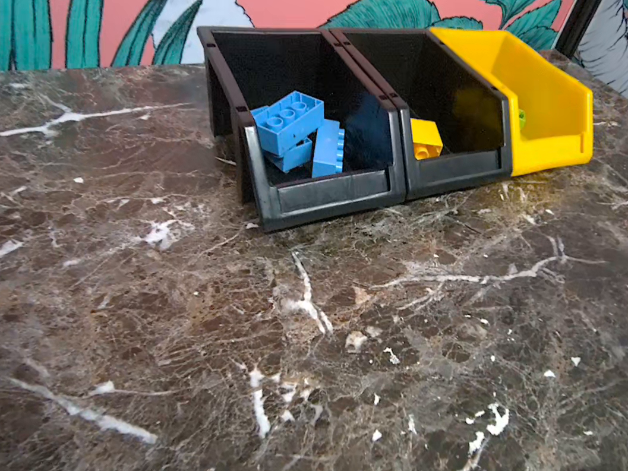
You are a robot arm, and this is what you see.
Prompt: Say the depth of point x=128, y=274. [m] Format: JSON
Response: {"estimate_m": 0.285}

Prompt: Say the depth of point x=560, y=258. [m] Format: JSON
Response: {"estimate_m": 0.334}

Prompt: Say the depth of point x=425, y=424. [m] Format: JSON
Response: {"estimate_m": 0.226}

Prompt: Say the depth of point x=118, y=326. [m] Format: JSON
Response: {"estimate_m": 0.258}

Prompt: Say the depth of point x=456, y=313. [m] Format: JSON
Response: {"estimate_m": 0.283}

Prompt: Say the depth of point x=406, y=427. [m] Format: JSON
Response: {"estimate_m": 0.224}

